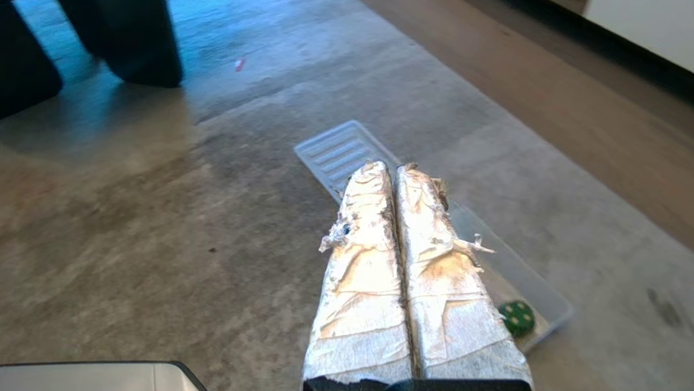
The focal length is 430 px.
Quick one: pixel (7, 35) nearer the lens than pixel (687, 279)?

nope

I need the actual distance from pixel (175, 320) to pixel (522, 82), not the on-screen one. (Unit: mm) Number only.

1068

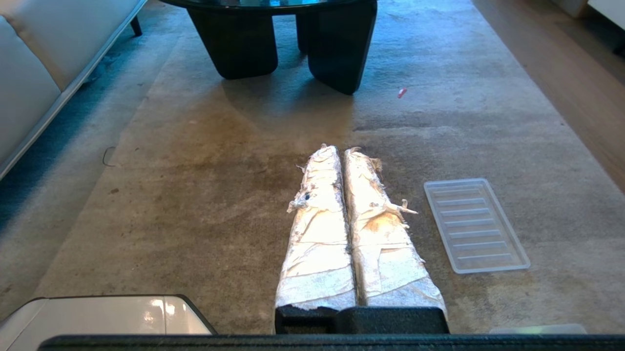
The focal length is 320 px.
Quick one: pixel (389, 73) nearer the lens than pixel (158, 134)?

nope

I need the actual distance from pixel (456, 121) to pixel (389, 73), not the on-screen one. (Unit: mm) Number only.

355

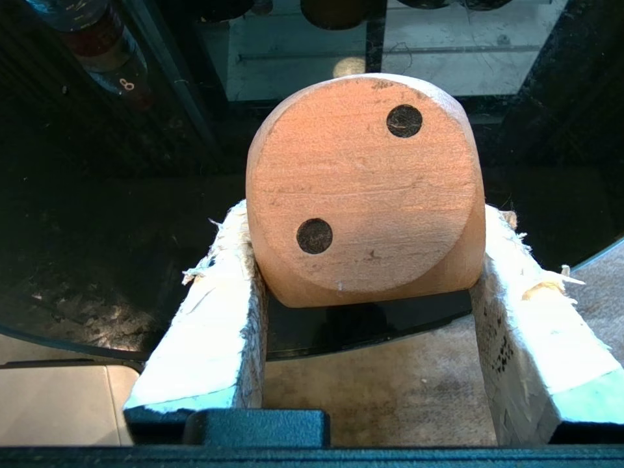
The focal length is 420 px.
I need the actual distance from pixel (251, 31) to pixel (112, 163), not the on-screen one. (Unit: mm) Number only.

147

